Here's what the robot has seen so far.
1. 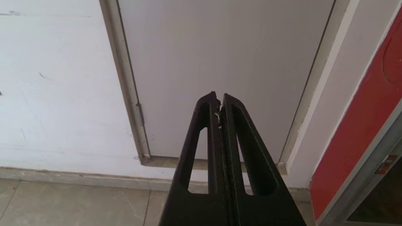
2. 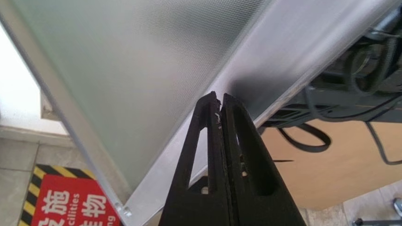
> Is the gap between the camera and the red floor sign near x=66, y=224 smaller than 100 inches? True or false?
true
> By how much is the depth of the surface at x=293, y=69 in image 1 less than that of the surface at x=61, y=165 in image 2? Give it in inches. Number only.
20.3
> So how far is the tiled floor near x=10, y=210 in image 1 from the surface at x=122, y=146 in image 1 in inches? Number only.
23.8
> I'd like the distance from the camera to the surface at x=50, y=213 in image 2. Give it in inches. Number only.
48.9
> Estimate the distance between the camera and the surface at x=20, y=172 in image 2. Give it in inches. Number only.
50.2
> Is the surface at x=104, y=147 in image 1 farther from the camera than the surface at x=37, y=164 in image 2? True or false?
false
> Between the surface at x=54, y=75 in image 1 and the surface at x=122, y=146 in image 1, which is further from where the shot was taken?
surface at x=122, y=146 in image 1
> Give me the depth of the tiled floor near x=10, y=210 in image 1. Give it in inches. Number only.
49.5
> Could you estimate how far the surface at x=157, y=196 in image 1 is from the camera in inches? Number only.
50.9
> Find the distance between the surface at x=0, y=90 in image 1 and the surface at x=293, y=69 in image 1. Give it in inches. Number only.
35.6
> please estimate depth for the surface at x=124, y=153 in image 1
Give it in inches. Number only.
45.5
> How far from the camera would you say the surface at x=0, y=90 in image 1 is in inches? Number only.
37.7
